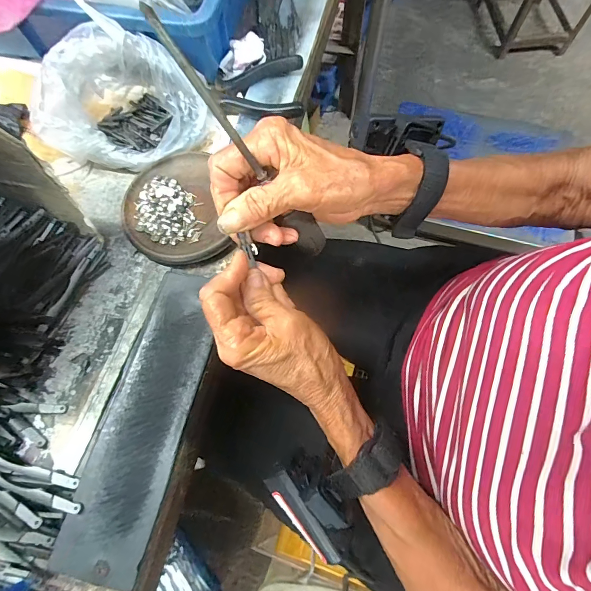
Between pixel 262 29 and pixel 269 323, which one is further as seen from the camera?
pixel 262 29

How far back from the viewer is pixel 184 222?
33.0 cm

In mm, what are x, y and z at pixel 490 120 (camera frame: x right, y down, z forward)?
(564, -505, 1045)

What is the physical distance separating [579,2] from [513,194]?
1.947 metres

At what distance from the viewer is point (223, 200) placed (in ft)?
0.759

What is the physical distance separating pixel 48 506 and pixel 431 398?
0.283 m

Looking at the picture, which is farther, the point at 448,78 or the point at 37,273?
the point at 448,78

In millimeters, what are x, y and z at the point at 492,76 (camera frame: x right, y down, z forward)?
(705, -784, 1294)

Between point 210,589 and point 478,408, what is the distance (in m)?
0.723

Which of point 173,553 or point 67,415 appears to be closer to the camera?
point 67,415

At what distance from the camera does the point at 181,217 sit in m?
0.332

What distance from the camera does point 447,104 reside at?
126.6 centimetres

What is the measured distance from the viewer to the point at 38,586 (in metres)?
0.234

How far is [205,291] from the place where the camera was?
0.736 feet

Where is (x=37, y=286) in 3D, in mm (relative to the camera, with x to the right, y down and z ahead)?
(-210, -7, 294)

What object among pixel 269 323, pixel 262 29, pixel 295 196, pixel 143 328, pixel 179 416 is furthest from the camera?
pixel 262 29

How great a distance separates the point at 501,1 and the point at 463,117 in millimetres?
794

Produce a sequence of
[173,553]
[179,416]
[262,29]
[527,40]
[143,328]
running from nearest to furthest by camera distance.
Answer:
[179,416] → [143,328] → [262,29] → [173,553] → [527,40]

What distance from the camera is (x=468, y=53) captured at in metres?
1.323

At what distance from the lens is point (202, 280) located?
0.303 meters

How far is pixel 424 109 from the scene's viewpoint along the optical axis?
1031 millimetres

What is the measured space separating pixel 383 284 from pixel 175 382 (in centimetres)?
26.7

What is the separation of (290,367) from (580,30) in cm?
173.9
